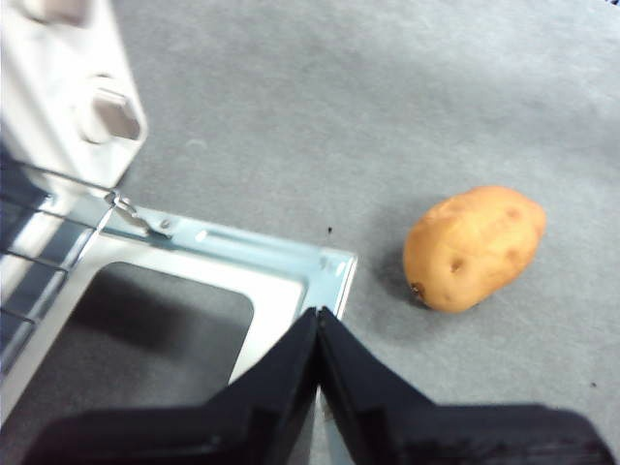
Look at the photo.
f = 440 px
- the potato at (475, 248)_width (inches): 2.4
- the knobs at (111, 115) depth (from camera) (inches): 9.3
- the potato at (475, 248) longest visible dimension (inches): 3.6
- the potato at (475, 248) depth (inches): 9.6
